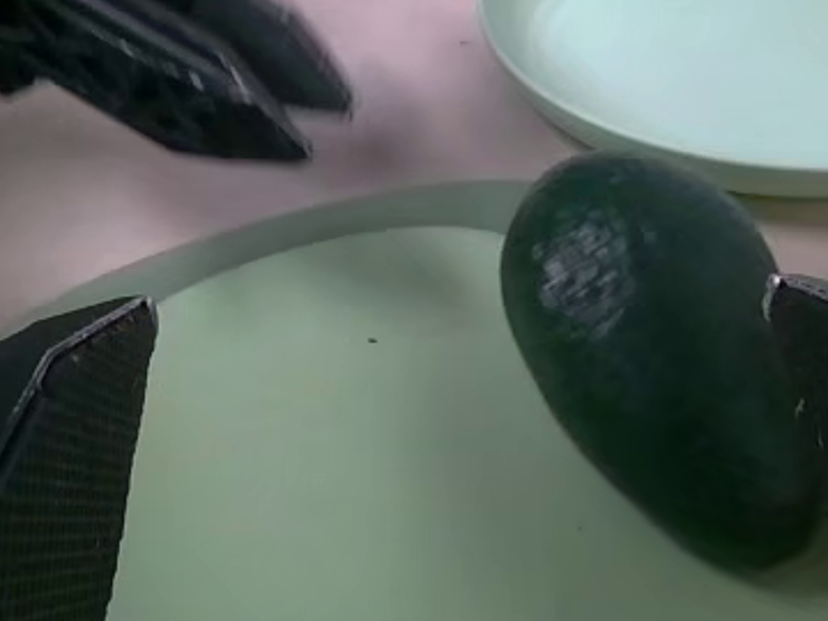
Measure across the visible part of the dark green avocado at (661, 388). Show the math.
Physical size ≈ 8.3 cm
Opposite edges: (612, 154), (695, 550)
Size in pixels = √((695 - 612)² + (550 - 154)²) = 405 px
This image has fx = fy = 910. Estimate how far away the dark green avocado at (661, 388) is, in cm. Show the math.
Distance from the camera = focal length · physical size / size in pixels = 910 · 8.3 / 405 = 18.6 cm
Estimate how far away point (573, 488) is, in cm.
19.4
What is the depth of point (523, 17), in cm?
33.3
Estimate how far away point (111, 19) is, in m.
0.181
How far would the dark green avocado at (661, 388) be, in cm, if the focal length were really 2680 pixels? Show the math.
Distance from the camera = focal length · physical size / size in pixels = 2680 · 8.3 / 405 = 54.9 cm
